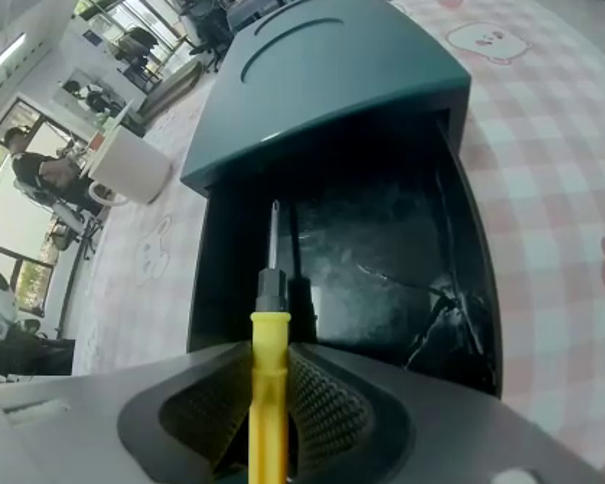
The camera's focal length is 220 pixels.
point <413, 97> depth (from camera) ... 7.2 centimeters
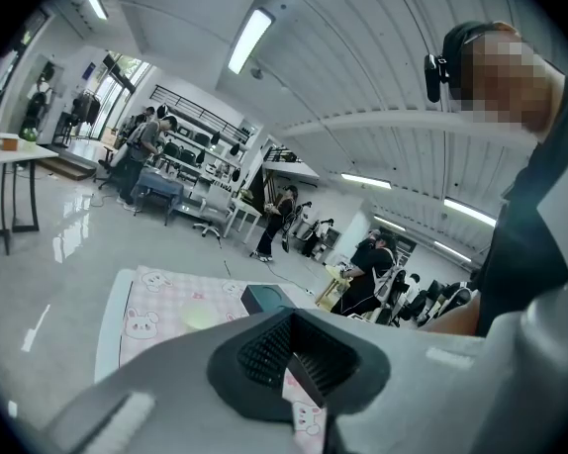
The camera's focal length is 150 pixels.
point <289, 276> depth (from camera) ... 271.5 centimeters
